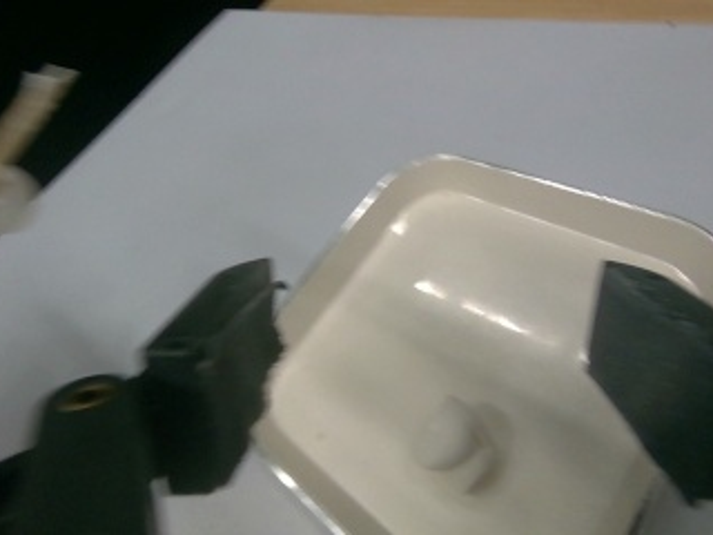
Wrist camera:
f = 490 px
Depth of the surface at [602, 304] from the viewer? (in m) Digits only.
0.094
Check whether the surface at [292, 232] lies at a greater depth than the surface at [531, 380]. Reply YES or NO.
YES
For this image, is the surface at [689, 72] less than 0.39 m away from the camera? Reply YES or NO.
YES
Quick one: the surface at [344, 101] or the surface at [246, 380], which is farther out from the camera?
surface at [344, 101]
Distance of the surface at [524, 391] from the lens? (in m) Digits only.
0.168
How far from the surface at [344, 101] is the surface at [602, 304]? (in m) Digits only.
0.256
